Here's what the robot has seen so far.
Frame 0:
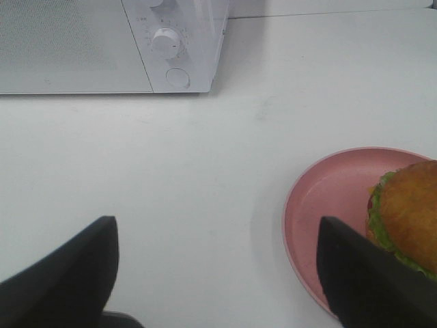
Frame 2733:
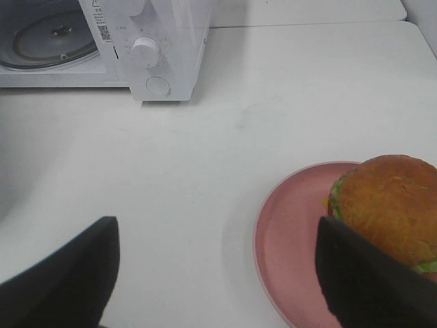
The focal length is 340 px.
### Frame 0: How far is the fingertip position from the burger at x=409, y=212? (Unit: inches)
8.8 inches

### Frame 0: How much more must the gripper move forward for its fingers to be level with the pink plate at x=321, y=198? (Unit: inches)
9.5 inches

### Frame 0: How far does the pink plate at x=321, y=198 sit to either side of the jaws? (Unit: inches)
right: 4.8 inches

